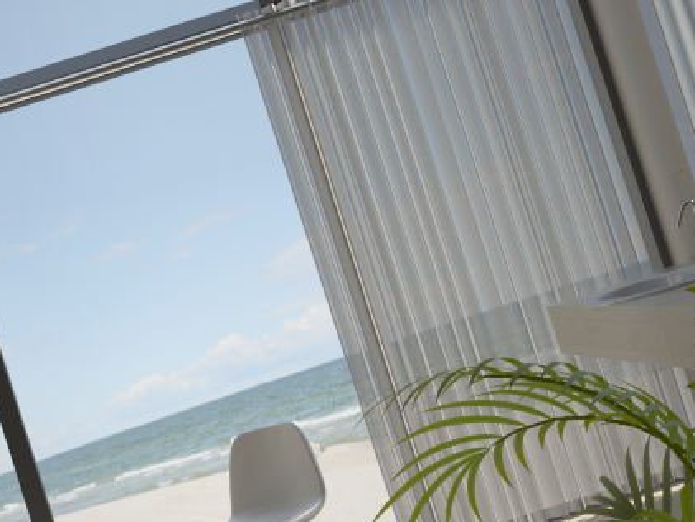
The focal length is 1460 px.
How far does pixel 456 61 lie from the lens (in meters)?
5.36

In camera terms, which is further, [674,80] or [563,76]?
[563,76]

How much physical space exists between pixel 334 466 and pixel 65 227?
12.6ft

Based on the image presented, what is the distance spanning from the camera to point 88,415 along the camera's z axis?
50.4 feet

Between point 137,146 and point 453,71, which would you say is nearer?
point 453,71

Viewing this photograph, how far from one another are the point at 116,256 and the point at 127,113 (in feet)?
5.08

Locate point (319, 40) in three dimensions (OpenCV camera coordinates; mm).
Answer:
(-104, -792, 5288)

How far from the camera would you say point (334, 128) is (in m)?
5.33

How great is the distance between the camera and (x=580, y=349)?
501cm

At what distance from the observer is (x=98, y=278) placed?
50.7 feet

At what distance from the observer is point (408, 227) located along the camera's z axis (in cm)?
535

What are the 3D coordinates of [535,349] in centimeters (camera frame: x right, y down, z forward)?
(67, 32, 539)

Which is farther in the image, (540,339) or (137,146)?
(137,146)

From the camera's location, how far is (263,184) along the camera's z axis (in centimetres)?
1560

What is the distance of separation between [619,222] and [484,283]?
53 centimetres

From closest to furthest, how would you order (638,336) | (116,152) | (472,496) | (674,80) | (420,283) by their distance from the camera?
(472,496), (638,336), (674,80), (420,283), (116,152)

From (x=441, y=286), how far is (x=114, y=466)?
10612 mm

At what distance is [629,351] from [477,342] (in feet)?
3.23

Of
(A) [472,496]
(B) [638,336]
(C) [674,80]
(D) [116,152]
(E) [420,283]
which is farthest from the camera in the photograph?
(D) [116,152]

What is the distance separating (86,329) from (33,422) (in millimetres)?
1130

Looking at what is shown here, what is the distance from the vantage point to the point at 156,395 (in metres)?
15.5

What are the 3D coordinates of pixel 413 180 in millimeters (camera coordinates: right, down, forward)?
(233, -288, 5342)

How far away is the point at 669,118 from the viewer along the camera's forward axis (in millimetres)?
5103
